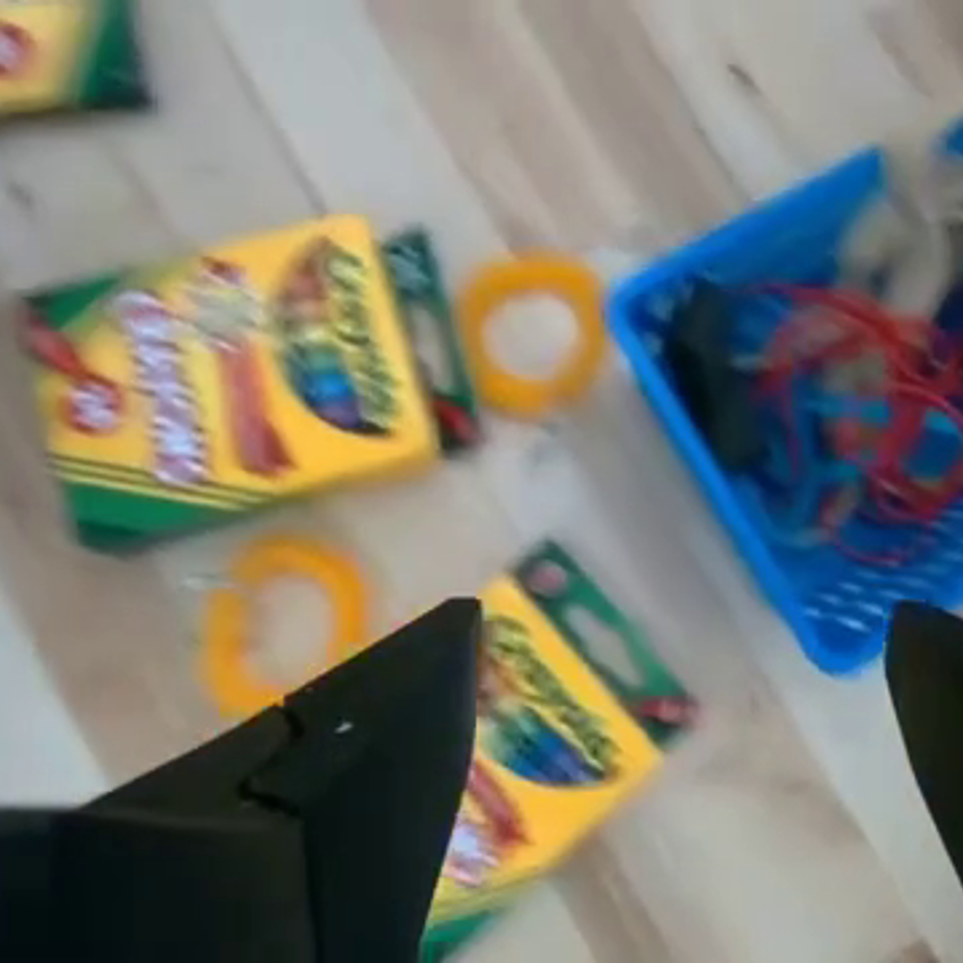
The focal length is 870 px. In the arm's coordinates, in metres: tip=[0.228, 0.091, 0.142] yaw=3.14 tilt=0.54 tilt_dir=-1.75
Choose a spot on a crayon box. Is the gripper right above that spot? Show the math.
Crayon box: at (242, 375)
Where the gripper would land: (584, 632)
Gap right in the picture ≈ -0.096 m
Gap up in the picture ≈ 0.068 m
Picture right, in the arm's axes = (cos(yaw), sin(yaw)) = (cos(3.14), sin(3.14)) = (-1.000, 0.002)
Picture up, in the arm's axes = (-sin(yaw), cos(yaw)) = (-0.002, -1.000)
Move = gap right × picture right + gap up × picture up = -0.096 × (-1.000, 0.002) + 0.068 × (-0.002, -1.000) = (0.096, -0.068) m
New position = tip + move = (0.228, 0.091) + (0.096, -0.068) = (0.324, 0.023) m
Distance to move = √(0.096² + (-0.068)²) = 0.118 m
Lined up (within 0.02 m)? 0.118 ≥ 0.02, so no
